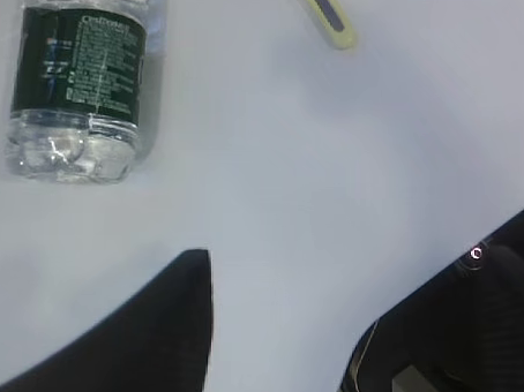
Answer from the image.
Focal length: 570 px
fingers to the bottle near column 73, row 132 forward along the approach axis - 15.3 cm
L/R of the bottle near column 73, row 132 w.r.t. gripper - Left
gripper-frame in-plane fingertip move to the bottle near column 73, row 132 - Left by 12.7 cm, down by 2.1 cm
